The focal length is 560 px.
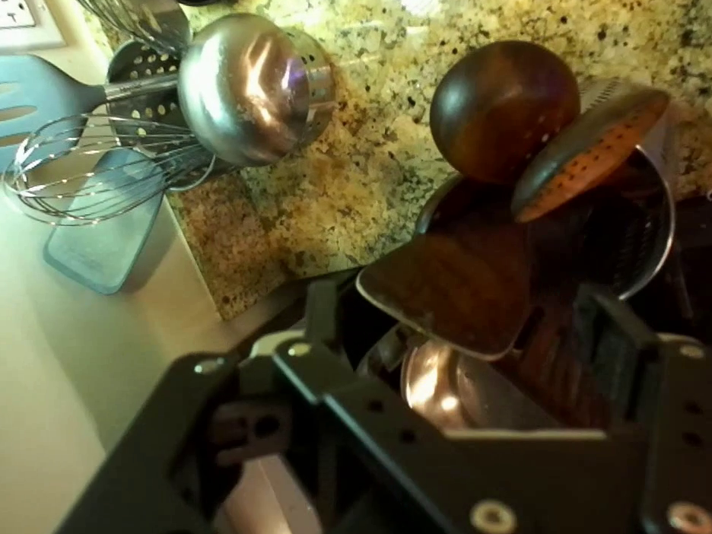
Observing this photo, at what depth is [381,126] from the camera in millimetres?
548

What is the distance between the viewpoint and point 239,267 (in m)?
0.638

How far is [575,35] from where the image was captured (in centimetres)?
43.9

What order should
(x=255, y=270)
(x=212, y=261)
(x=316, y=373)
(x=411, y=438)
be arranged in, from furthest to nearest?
(x=255, y=270) → (x=212, y=261) → (x=316, y=373) → (x=411, y=438)

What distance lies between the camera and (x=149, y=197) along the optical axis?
45.0 cm

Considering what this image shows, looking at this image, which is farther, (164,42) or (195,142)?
(195,142)

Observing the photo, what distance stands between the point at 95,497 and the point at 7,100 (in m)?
0.448

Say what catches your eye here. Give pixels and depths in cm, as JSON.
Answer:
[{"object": "round dark ladle", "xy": [505, 109], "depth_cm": 26.9}]

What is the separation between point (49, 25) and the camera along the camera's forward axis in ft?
1.694

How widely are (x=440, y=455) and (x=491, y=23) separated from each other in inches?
18.10

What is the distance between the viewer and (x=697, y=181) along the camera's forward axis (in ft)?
1.441

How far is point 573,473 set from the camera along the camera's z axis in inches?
3.34

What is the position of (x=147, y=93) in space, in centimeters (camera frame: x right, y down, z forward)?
(-17.7, -14.8, 47.6)

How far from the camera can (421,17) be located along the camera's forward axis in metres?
0.490

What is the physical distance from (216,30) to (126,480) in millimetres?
313

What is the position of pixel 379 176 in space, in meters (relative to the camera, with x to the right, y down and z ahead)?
(0.024, -0.092, 0.571)

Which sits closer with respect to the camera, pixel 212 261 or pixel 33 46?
pixel 33 46

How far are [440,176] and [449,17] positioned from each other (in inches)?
5.51
